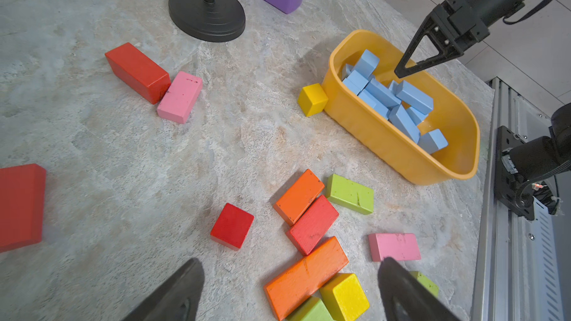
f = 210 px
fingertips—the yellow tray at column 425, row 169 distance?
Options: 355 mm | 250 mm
250 mm
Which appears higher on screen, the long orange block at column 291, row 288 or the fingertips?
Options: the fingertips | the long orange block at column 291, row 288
the fingertips
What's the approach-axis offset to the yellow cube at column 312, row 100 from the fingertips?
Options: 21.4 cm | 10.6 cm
21.4 cm
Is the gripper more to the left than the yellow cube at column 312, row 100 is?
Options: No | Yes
Yes
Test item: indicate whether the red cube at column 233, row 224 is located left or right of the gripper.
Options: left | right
left
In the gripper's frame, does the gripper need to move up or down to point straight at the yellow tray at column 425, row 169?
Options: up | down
down
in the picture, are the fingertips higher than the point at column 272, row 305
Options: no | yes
yes
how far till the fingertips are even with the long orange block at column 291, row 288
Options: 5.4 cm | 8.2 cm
5.4 cm
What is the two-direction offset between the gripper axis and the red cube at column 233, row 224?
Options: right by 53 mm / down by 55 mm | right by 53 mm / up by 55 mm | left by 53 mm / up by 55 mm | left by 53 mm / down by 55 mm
left by 53 mm / down by 55 mm
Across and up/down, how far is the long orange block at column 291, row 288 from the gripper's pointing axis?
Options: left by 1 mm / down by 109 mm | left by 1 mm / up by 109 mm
left by 1 mm / down by 109 mm
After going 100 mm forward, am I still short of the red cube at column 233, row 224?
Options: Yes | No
No
